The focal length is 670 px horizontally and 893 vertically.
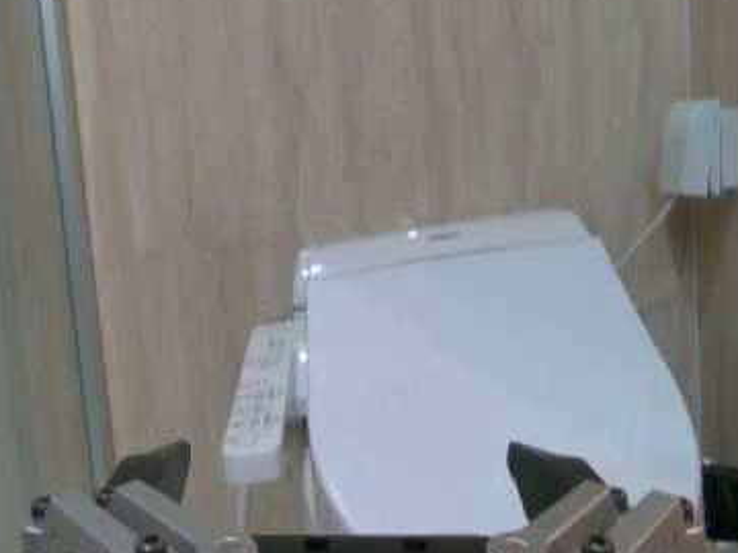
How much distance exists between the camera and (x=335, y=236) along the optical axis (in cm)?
123.6

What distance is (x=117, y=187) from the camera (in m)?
1.19

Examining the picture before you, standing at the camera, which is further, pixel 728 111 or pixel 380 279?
pixel 728 111

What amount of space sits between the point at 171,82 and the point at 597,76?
0.78 metres

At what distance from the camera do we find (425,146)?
1235 millimetres

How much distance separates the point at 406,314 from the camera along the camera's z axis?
0.84 meters

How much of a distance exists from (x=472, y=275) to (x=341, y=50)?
1.571 ft

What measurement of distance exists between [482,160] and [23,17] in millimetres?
858

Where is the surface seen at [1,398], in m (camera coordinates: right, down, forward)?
(-0.702, 0.173, 1.217)

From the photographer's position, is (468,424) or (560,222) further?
(560,222)

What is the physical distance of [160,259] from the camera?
3.985ft

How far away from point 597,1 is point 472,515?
88.6cm

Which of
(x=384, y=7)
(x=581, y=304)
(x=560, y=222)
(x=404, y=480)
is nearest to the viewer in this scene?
(x=404, y=480)

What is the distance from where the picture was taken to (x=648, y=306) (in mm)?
1297

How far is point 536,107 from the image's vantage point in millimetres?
1245

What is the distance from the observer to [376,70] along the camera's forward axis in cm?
121.3

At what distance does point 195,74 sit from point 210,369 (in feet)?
1.36

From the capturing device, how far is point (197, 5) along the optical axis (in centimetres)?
117.3

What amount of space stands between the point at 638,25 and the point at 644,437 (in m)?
0.77

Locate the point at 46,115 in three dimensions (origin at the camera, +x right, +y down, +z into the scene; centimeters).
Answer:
(-58.3, -21.9, 114.3)

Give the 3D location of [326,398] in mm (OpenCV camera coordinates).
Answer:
(-49, 99, 745)

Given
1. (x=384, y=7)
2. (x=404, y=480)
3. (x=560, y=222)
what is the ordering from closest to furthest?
1. (x=404, y=480)
2. (x=560, y=222)
3. (x=384, y=7)

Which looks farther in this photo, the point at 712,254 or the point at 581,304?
the point at 712,254
